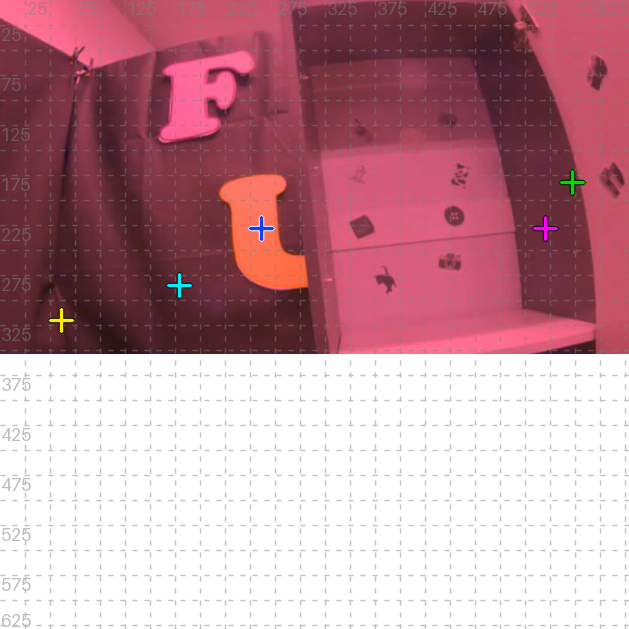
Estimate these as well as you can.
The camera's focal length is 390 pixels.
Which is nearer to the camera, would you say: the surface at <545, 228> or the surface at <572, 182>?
The surface at <572, 182>
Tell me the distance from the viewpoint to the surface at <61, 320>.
Approx. 80.0 cm
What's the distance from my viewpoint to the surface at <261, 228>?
Approx. 90.6 cm
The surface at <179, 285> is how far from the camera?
Approx. 87.1 cm
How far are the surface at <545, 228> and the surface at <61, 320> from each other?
Approx. 117.2 cm
